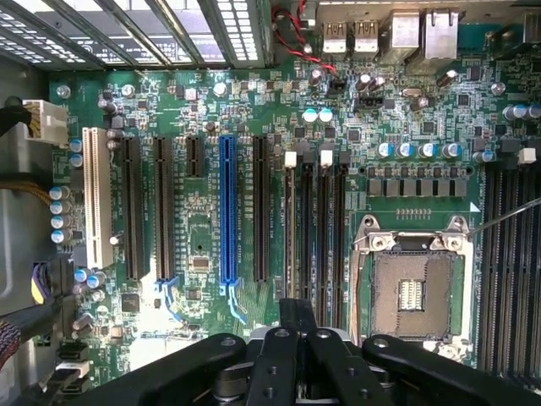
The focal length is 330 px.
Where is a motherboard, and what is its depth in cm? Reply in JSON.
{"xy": [224, 194], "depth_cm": 20.3}
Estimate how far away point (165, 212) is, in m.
0.206
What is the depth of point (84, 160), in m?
0.198
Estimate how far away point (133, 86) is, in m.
0.209
